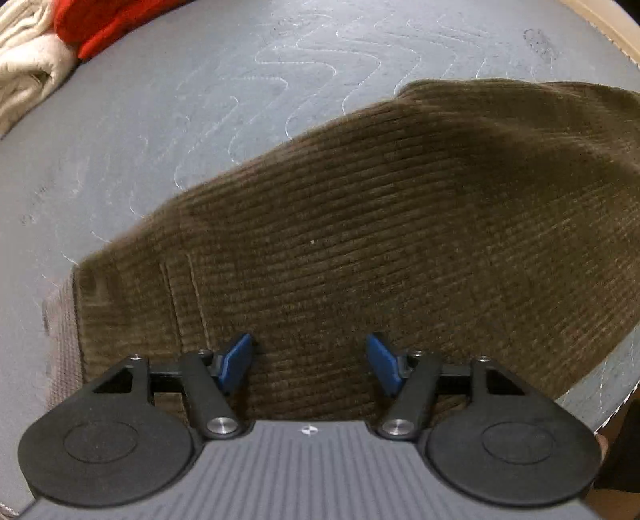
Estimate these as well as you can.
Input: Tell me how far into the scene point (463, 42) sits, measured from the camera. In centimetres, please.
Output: 26.9
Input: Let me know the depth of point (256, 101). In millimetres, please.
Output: 263
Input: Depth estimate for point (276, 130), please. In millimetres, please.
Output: 244
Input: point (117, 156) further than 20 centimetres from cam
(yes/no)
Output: yes
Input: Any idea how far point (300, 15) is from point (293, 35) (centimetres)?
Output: 8.1
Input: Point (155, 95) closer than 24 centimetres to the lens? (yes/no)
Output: no
